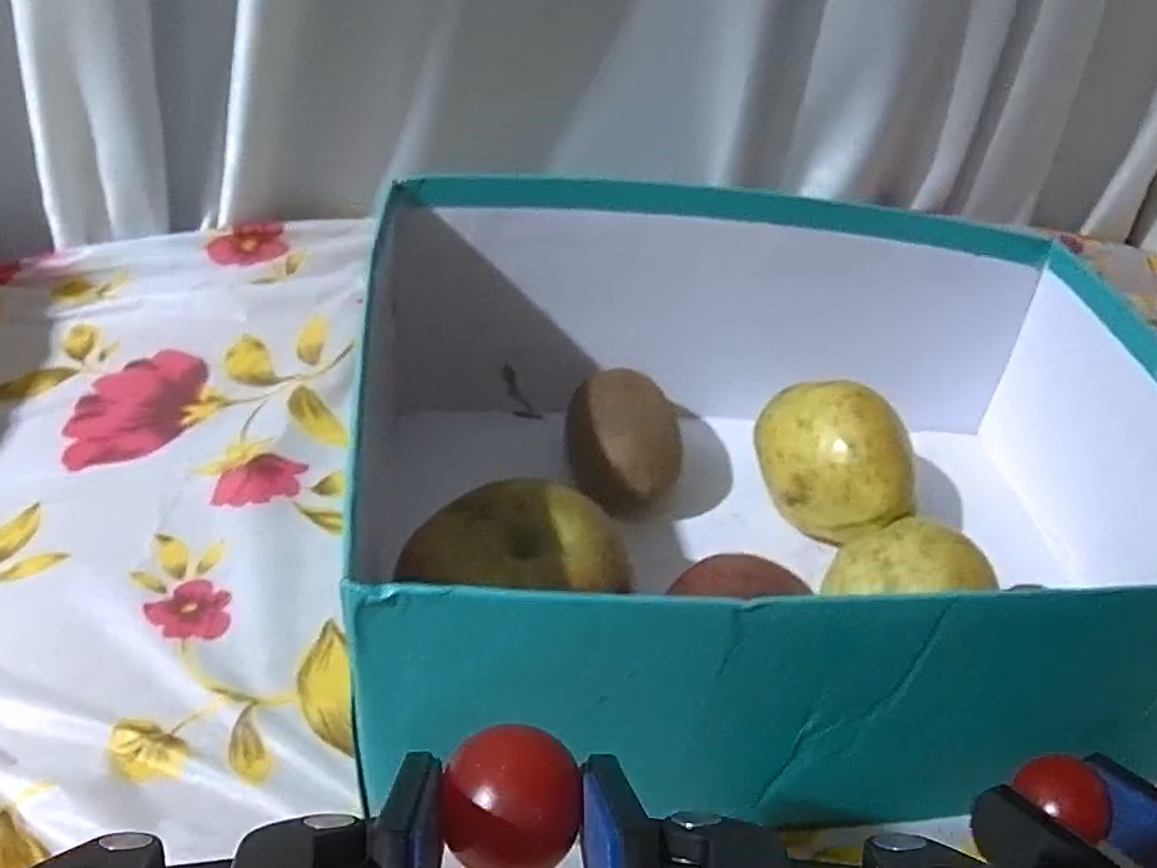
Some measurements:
To pick up the brown kiwi, how wide is it across? Answer in millimeters. 44 millimeters
Which one is farther, camera-wise: the floral cloth or the teal box? The floral cloth, I'd say.
When you look at this picture and think about how far things are from the camera, which would you say is nearer, the small red tomato or the greenish apple? The small red tomato.
Depth estimate for the brown kiwi, please. Answer in millimeters. Close to 333 millimeters.
